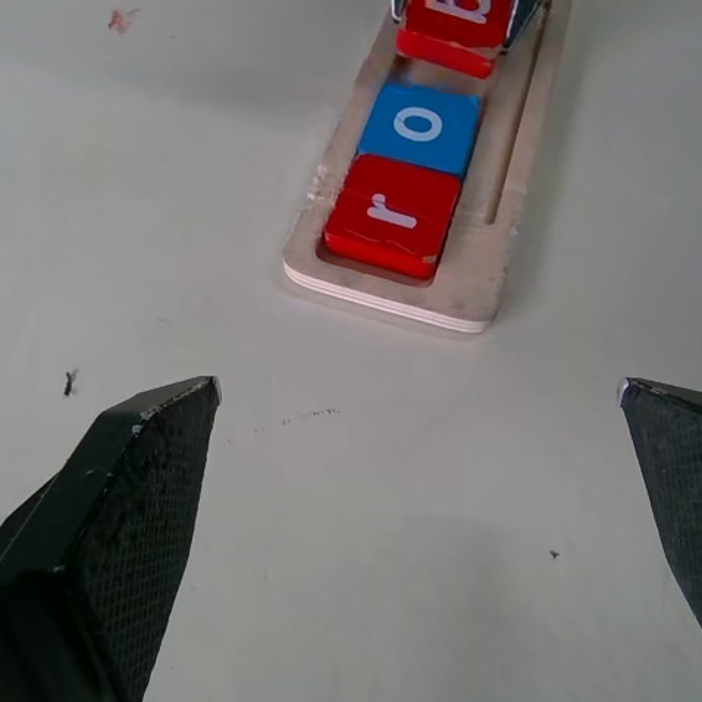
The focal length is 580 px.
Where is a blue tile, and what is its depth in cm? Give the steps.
Pixel: (419, 125)
Edges: (372, 112), (473, 138)
Apparent span = √((473 - 372)² + (138 - 112)²) = 104 px
Real span ≈ 3.1 cm
Depth = focal length × real span / apparent span = 580 × 3.1 / 104 = 17.3 cm
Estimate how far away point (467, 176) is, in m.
0.17
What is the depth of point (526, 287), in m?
0.16
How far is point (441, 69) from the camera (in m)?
0.18
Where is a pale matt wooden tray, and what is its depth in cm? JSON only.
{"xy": [461, 297], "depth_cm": 15.2}
